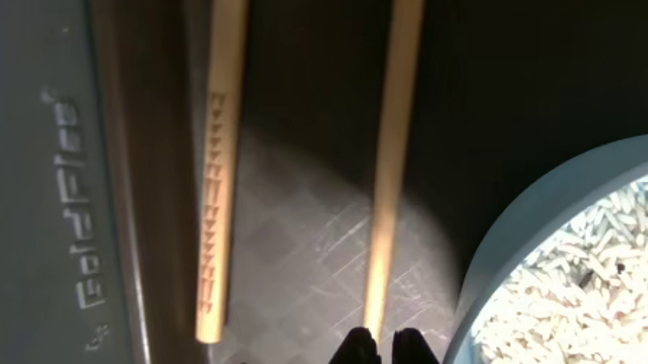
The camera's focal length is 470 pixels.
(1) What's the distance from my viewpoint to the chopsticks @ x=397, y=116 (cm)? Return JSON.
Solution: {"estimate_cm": 11.5}
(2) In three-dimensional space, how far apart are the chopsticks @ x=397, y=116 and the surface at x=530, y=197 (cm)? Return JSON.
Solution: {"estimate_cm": 3.8}
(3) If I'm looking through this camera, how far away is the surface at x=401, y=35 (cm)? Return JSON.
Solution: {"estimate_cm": 11.0}
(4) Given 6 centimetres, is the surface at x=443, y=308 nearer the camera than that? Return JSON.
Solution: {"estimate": false}
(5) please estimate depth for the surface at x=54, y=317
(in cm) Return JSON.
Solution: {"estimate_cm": 10.3}
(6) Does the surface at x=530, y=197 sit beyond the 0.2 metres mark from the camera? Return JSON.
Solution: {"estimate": false}
